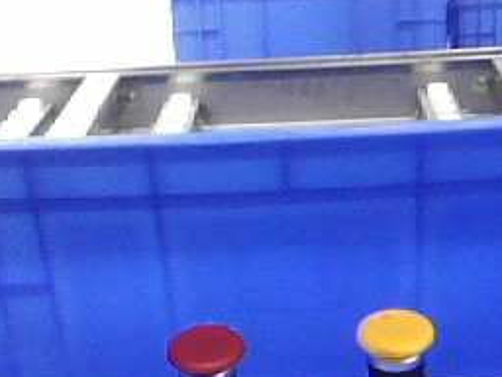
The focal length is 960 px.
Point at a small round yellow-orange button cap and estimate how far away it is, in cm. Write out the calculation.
Pixel: (395, 334)
Endpoints: (357, 334), (434, 334)
Size in pixels = 434 - 357 = 77 px
Physical size ≈ 3.7 cm
Depth = focal length * physical size / size in pixels = 960 * 3.7 / 77 = 46.1 cm
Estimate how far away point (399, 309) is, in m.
0.528
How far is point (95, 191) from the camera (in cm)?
49.6
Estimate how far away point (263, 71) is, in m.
1.110
